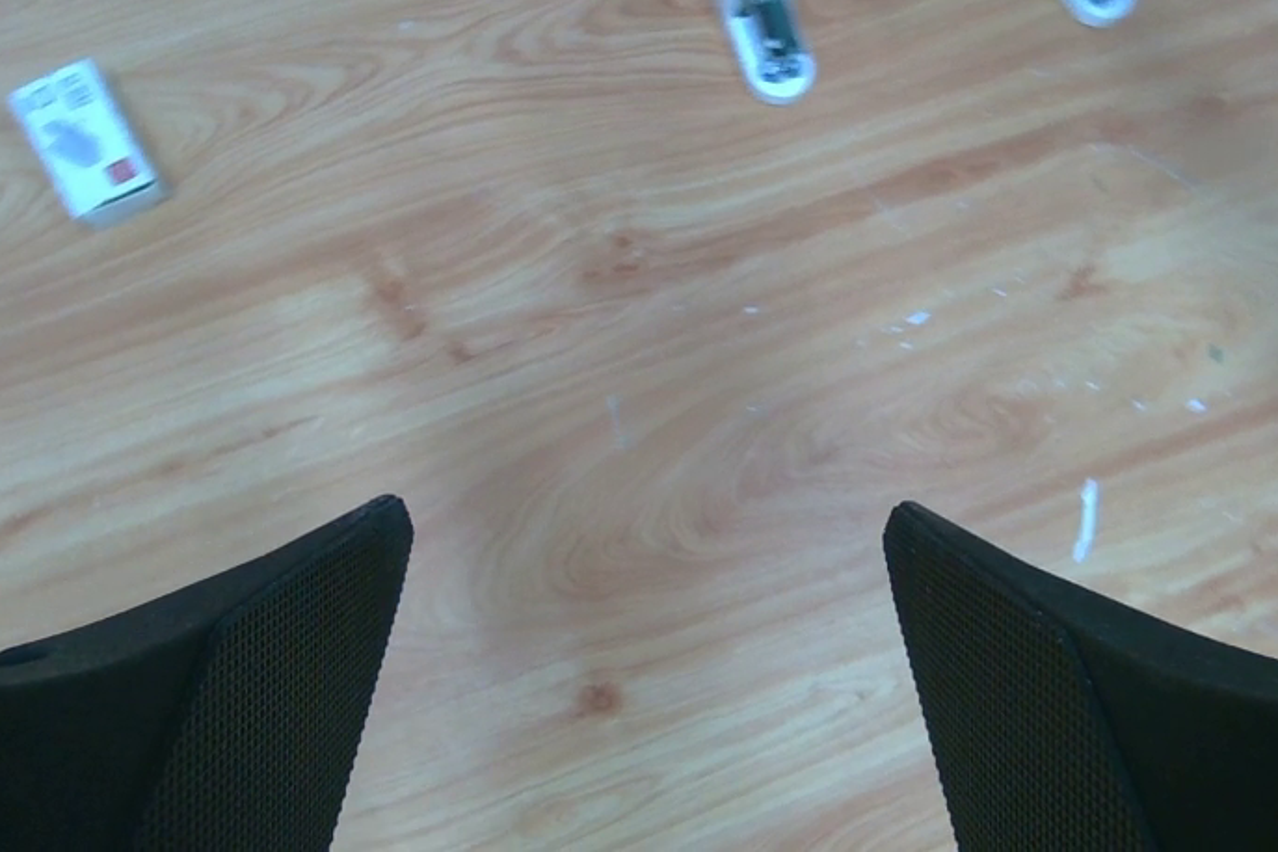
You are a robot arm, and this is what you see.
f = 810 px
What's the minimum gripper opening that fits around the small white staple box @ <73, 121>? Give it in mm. That'd be about 33 mm.
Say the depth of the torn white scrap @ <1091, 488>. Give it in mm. Looks like 328 mm.
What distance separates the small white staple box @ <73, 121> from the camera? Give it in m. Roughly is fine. Maybe 0.29 m.
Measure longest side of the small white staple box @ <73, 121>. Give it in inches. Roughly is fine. My estimate is 2 in.
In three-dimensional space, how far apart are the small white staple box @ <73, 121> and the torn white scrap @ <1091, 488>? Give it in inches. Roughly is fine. Straight line: 17 in.
